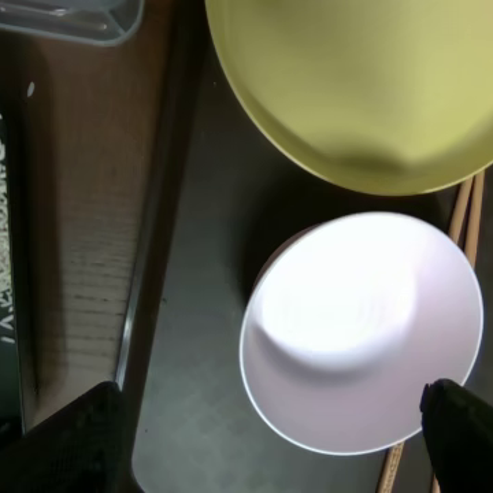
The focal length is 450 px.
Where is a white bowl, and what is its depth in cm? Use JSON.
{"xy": [360, 327], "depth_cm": 25.5}
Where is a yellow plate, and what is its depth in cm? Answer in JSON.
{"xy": [395, 89], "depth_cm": 22.9}
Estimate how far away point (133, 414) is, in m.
0.24
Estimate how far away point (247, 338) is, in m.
0.20
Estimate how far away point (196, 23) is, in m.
0.21
